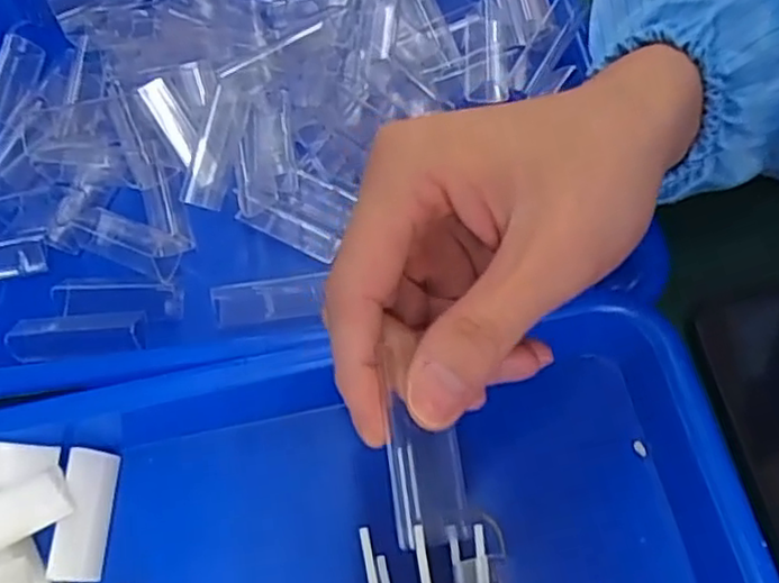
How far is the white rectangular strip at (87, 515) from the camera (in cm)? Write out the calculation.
Opposite edges: (95, 449), (71, 582)
True size ≈ 5.1 cm
Size in the image = √((95 − 71)² + (582 − 449)²) = 135 px
Focal length ≈ 750 px
Distance from the camera = focal length × true size ÷ size in the image = 750 × 5.1 ÷ 135 = 28.3 cm
